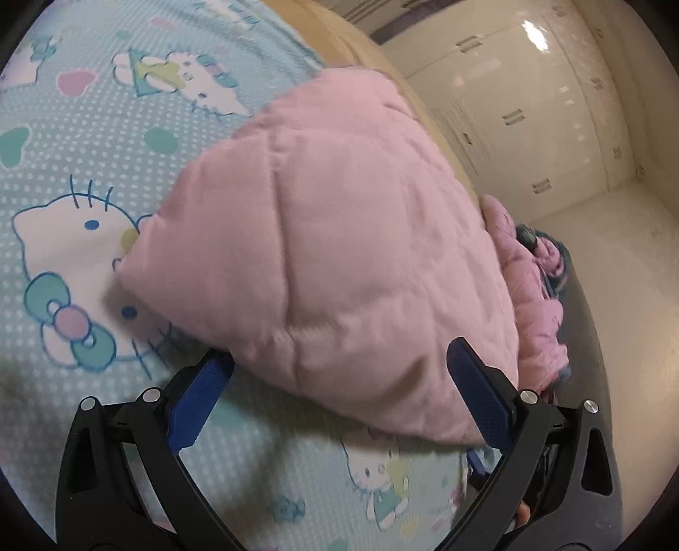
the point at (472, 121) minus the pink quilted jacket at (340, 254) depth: 1.818 m.
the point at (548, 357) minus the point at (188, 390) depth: 0.650 m.
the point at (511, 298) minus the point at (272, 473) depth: 0.945 m.
